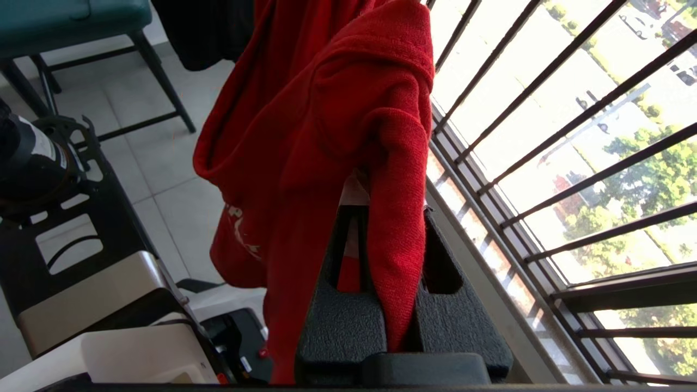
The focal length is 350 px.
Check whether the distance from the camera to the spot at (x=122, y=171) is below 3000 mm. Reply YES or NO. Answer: YES.
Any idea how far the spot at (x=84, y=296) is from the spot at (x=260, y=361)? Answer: 61.3 cm.
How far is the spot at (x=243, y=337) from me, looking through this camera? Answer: 94.0 cm.
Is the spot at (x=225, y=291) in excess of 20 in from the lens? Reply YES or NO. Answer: YES.
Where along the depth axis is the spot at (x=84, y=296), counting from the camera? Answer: 40.2 cm.
